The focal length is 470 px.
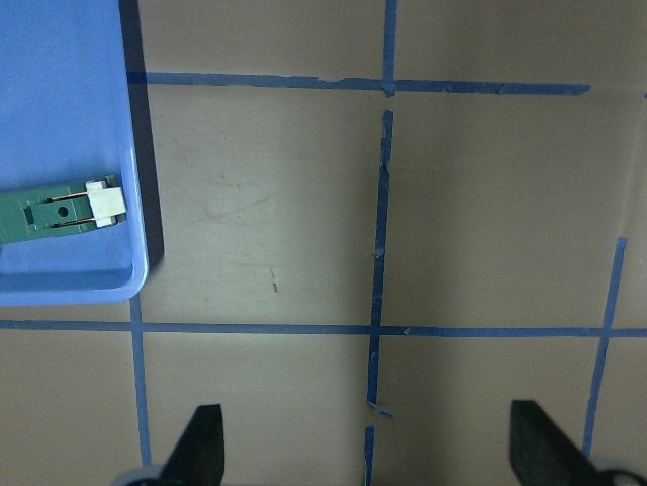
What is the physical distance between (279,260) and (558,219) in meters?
0.28

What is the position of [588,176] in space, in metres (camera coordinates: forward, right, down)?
(0.448, 0.251, -0.065)

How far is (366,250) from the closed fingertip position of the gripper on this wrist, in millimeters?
306

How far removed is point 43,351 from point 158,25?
33.9 cm

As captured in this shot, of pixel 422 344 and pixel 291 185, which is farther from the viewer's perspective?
pixel 422 344

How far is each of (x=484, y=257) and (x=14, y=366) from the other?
0.49 m

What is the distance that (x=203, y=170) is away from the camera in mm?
438

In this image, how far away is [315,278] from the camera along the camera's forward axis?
1.531ft

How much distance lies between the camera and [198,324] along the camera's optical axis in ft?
1.56

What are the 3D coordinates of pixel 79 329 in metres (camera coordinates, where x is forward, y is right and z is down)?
(0.474, -0.250, 0.086)

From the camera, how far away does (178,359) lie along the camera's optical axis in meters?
0.48

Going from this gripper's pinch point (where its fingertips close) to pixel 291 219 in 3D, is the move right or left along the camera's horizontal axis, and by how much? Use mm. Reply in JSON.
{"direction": "left", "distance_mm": 46}

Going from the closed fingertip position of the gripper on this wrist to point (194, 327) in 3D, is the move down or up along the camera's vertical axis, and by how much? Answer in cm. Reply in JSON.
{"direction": "down", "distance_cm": 2.6}

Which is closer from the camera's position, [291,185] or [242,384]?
[291,185]

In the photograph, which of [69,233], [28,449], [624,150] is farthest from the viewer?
[28,449]

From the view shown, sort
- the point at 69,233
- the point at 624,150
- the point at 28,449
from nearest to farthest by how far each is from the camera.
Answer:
the point at 69,233 < the point at 624,150 < the point at 28,449

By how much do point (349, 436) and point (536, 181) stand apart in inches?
12.89

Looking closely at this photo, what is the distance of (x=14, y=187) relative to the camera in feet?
1.43

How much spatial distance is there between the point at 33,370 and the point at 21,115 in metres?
0.26

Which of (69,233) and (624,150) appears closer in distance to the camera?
(69,233)

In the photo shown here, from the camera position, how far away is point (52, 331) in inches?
18.64

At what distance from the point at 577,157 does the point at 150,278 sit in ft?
1.41

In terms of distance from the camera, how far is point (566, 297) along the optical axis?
47.7 cm

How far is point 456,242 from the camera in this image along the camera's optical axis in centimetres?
46.1

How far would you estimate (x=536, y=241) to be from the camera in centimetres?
46.2

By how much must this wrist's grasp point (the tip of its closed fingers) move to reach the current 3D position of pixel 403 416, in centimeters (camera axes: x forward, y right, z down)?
(34.6, 7.1, 12.8)

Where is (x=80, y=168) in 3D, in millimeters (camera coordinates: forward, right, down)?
(433, -227, -70)
